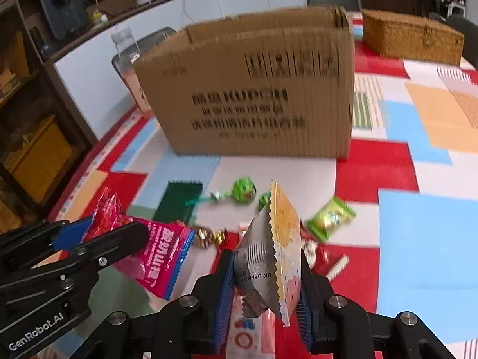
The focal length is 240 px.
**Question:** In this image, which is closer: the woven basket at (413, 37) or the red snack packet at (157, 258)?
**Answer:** It looks like the red snack packet is nearer.

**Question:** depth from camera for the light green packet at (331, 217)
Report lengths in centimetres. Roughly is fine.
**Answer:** Looks like 21cm.

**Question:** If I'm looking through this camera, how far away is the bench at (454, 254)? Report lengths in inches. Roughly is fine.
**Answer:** Its depth is about 7in.

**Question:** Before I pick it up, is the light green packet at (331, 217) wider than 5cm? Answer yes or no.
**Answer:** No

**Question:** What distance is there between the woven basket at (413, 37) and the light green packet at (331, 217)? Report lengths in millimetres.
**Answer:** It comes to 505mm.

